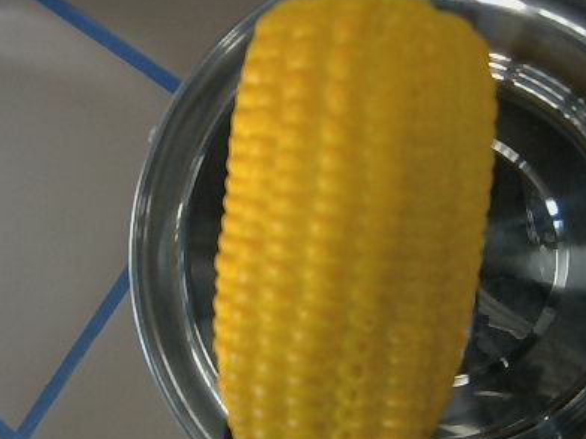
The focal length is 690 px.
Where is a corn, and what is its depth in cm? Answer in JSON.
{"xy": [361, 163], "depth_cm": 12.3}
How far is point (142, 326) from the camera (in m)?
0.297
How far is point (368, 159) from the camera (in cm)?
12.2
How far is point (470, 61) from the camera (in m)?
0.130
